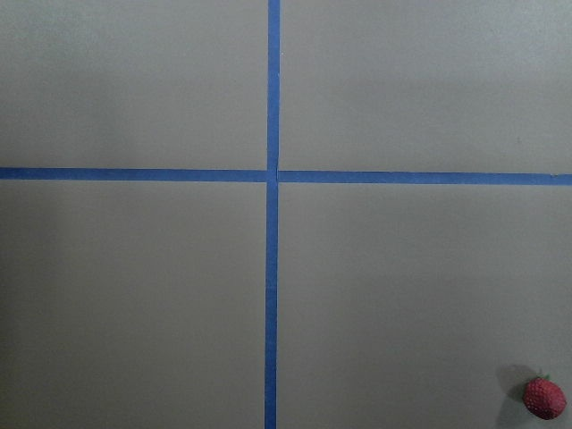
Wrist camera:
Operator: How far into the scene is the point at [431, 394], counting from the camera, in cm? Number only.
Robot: 35.1
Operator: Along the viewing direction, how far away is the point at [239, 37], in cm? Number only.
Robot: 34.3
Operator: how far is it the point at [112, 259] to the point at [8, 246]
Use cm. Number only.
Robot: 8.8
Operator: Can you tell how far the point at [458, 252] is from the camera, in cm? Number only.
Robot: 34.7
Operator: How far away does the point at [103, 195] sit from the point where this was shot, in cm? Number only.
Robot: 34.7
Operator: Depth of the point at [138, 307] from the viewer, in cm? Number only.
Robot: 34.9
